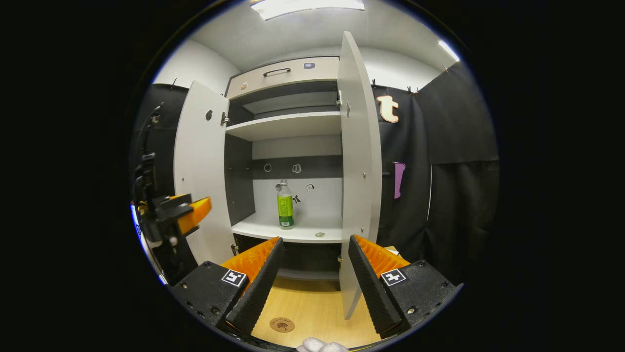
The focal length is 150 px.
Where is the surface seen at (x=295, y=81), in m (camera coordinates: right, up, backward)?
(-0.060, 0.420, -0.372)

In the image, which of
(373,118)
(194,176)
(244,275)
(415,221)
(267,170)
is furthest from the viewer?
(415,221)

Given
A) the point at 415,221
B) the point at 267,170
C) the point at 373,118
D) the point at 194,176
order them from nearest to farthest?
the point at 373,118 → the point at 194,176 → the point at 267,170 → the point at 415,221

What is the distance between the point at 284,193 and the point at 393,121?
3.208 ft

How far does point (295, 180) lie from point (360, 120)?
531mm

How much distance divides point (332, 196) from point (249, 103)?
0.639m

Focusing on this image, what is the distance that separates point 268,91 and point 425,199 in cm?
129.1

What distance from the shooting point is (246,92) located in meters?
0.395

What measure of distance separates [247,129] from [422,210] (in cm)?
130.5

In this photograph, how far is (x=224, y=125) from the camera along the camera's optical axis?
439 mm

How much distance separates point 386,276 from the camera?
6.5 cm

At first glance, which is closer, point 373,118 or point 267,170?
point 373,118

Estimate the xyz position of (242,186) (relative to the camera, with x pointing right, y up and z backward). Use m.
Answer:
(-0.319, 0.007, -0.616)

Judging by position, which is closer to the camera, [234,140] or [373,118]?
[373,118]

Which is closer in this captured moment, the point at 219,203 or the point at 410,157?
the point at 219,203

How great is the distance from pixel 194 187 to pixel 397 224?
49.19 inches

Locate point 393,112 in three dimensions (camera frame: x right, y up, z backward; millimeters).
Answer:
(625, 666, -856)

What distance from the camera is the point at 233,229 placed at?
49.6 centimetres

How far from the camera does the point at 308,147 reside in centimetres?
68.3

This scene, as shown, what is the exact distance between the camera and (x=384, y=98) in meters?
0.841

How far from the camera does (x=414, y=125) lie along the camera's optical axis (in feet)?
2.792

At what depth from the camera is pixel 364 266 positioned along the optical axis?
9.1cm

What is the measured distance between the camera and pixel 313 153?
0.685m
